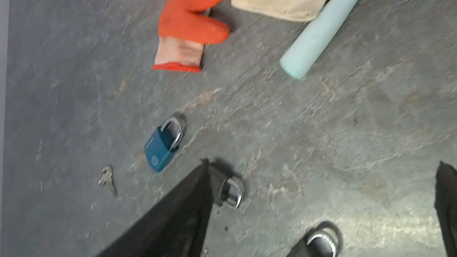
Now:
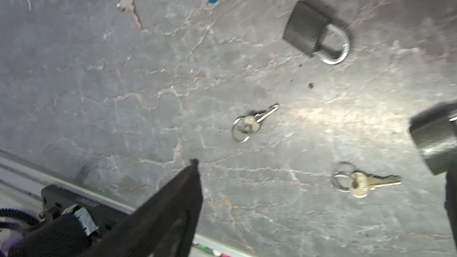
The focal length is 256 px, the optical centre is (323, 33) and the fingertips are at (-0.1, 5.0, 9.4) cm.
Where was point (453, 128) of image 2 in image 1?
[309, 251]
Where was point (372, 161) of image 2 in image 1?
out of view
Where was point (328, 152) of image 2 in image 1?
out of view
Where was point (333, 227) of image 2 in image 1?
out of view
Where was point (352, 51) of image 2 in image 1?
[247, 195]
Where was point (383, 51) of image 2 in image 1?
[264, 193]
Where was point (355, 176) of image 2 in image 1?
out of view
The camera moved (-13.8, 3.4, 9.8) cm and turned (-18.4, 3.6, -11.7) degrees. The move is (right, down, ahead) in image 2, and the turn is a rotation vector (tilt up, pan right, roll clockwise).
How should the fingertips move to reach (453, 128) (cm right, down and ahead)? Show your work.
Match in image 1: (309, 251)
Lens distortion: small
With the camera's turn undone = (309, 251) rotated by (18.4, -3.6, 11.7) degrees = (268, 131)
Disparity in x = 268 - 453 = -185 px
Pixels from centre = 268 - 323 = -55 px
Depth = (focal length × move right - pixels from centre × move ahead) / disparity = (256 × (-13.8) - (-55) × 9.8) / (-185) = (-3532.8 - (-539)) / (-185) = -2993.8 / (-185) = 16.2 cm
Right of the camera ≈ 8.2 cm
Down from the camera ≈ 5.7 cm
Offset = (right, down, depth) - fingertips = (8.2, 5.7, 16.2) - (-0.1, 5.0, 9.4) = (8.3, 0.7, 6.8) cm
Would closing now pinch that exact spot? no
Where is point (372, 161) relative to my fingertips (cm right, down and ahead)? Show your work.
Match in image 1: out of view, so can't triangulate
Depth by eye ≈ 19.4 cm
Right of the camera ≈ 3.7 cm
Down from the camera ≈ 9.1 cm
Offset = (right, down, depth) - fingertips = (3.7, 9.1, 19.4) - (-0.1, 5.0, 9.4) = (3.8, 4.1, 10.0) cm
Would closing now pinch that exact spot? no
